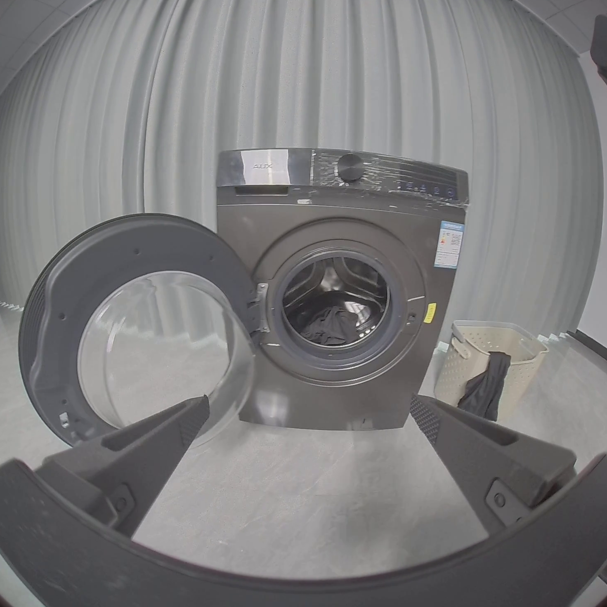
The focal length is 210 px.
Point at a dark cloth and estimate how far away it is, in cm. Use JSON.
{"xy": [334, 325], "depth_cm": 69.8}
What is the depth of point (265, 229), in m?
0.460
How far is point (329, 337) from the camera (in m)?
0.686
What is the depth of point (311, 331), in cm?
73.2
